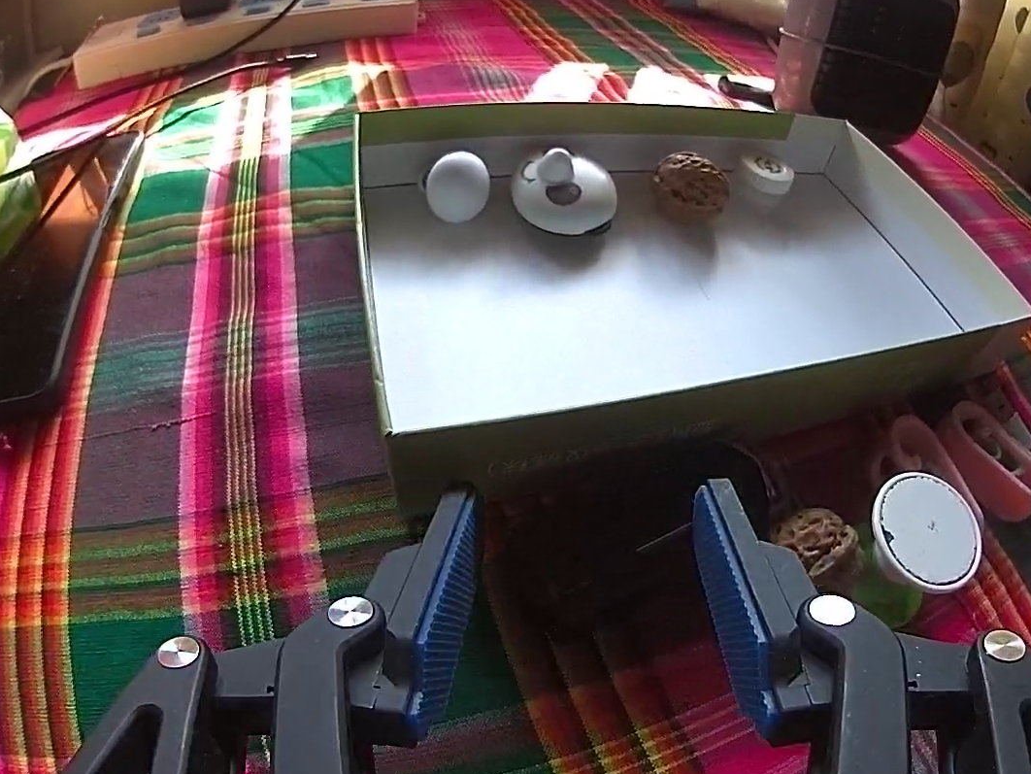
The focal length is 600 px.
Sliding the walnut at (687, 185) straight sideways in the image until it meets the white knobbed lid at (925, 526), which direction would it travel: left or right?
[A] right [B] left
[A] right
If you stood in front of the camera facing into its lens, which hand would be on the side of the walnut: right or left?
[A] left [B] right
[A] left
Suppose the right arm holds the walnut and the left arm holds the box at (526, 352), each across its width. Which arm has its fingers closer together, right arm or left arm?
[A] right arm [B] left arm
[A] right arm
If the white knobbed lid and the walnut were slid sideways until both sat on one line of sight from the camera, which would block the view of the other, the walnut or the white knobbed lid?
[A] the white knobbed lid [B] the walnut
[A] the white knobbed lid
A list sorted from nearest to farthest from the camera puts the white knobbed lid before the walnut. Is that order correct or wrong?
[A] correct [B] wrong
[A] correct
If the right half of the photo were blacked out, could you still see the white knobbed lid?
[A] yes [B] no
[B] no
